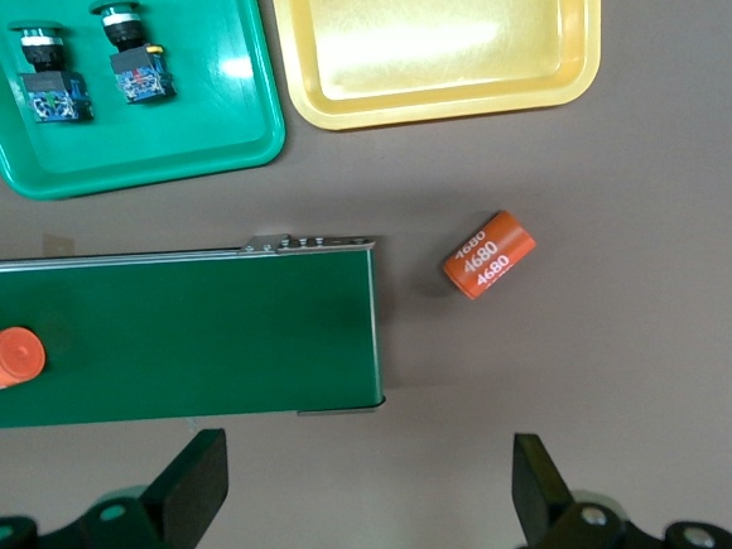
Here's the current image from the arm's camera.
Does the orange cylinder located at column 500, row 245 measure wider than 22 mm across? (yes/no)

yes

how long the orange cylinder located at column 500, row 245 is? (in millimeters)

81

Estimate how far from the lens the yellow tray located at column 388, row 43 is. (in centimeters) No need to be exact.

43

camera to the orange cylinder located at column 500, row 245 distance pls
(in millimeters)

447

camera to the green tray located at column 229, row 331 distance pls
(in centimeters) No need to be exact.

42

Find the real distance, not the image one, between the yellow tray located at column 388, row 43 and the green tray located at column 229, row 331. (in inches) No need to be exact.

11

